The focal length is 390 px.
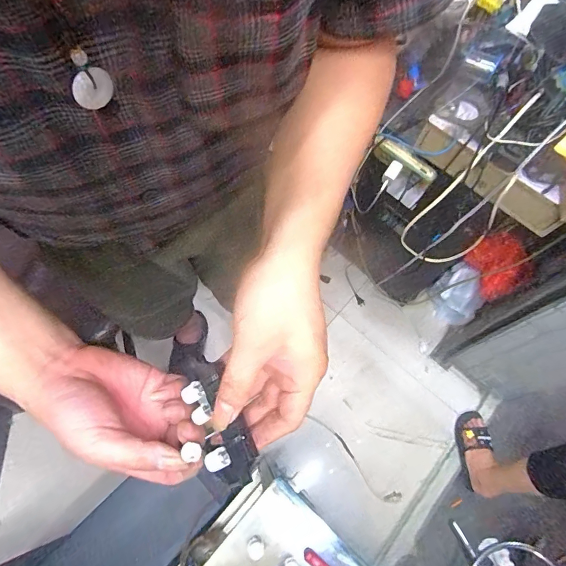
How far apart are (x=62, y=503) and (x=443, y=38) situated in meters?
1.62

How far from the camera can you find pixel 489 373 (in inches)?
48.22

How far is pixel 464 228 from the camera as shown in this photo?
930 millimetres

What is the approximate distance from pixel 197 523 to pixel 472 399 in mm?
1027

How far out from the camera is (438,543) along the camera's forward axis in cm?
129.2

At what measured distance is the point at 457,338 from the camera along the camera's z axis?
4.316ft

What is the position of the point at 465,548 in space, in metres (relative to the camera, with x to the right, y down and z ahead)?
(0.600, 0.874, 1.272)

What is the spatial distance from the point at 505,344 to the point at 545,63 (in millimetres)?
746

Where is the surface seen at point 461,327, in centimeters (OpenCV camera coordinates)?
(60.2, 15.2, 130.0)

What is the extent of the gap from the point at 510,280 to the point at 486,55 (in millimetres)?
602

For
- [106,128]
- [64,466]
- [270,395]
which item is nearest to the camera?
[106,128]

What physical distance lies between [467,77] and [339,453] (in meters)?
1.12

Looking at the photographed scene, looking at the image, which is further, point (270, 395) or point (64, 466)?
point (64, 466)

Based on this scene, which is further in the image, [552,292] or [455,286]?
[455,286]

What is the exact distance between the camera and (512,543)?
125.7cm

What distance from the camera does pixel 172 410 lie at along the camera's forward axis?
0.31 meters

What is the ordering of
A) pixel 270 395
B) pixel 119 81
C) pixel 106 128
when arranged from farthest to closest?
pixel 270 395 → pixel 106 128 → pixel 119 81

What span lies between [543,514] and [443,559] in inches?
14.09

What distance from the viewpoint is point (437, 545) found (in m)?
1.29

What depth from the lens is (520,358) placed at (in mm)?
1107

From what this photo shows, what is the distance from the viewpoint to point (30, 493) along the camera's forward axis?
1212mm

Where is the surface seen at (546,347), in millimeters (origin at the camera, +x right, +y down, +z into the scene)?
(697, 171, 1022)
